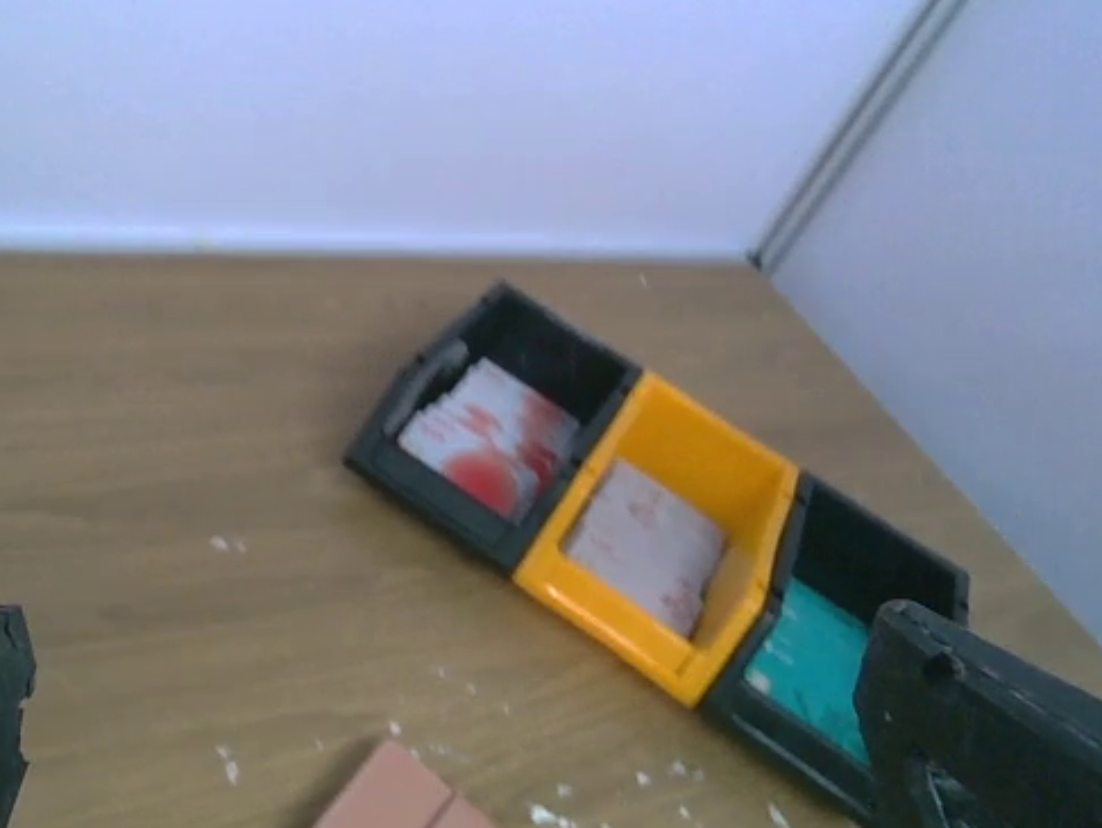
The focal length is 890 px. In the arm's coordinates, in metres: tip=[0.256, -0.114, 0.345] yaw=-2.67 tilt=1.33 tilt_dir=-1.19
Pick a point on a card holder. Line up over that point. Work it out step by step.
Card holder: at (397, 824)
Spot straight below the gripper: below the image
Offset right in the image ≈ 0.093 m
Offset up in the image ≈ 0.115 m
Image right, in the arm's axes = (cos(yaw), sin(yaw)) = (cos(-2.67), sin(-2.67)) = (-0.891, -0.454)
Image up, in the arm's axes = (-sin(yaw), cos(yaw)) = (0.454, -0.891)
Move = offset right × image right + offset up × image up = 0.093 × (-0.891, -0.454) + 0.115 × (0.454, -0.891) = (-0.031, -0.145) m
Goal = tip + move = (0.256, -0.114) + (-0.031, -0.145) = (0.225, -0.259) m
Distance to move = √((-0.031)² + (-0.145)²) = 0.148 m
Lined up before the move (within 0.02 m)? 0.148 ≥ 0.02, so no
